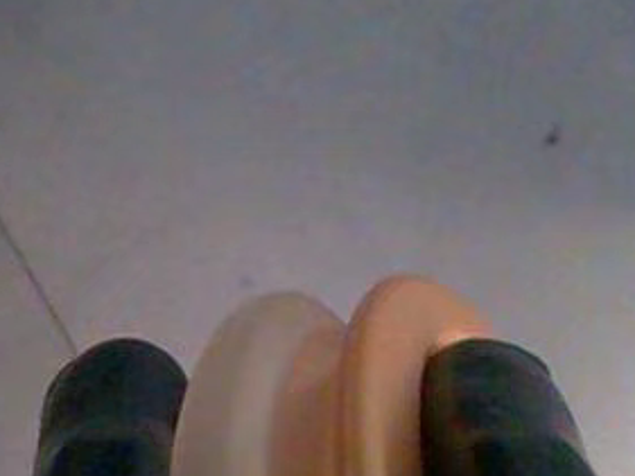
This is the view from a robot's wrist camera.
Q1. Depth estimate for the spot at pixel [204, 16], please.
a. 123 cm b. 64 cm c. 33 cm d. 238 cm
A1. b

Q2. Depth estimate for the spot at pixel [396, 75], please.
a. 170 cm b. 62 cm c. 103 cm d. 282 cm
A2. b

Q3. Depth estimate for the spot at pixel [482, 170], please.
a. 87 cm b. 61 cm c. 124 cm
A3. b

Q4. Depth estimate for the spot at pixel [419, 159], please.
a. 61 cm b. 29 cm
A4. a

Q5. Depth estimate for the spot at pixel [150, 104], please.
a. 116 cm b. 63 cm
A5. b

